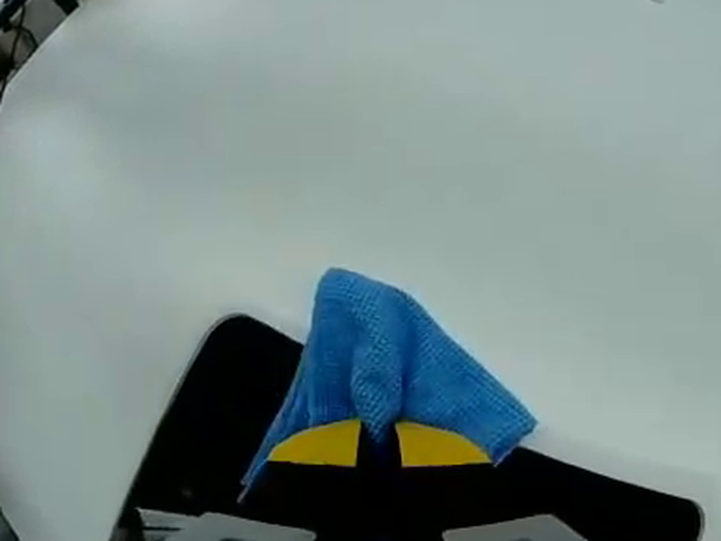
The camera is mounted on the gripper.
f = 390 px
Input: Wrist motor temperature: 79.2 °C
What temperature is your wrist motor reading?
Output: My wrist motor is reading 79.2 °C.
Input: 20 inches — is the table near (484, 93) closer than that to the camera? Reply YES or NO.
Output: YES
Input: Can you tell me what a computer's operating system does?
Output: An operating system manages a computer's hardware and lets other programs run on it.
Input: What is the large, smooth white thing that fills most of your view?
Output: It looks like a white tabletop.
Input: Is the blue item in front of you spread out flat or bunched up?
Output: Bunched up
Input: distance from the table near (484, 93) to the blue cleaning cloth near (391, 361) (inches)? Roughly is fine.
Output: 6 inches
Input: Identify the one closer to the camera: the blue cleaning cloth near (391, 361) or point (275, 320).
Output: the blue cleaning cloth near (391, 361)
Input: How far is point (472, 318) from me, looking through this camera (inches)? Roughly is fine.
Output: 6 inches
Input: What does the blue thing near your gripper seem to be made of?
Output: Woven fabric
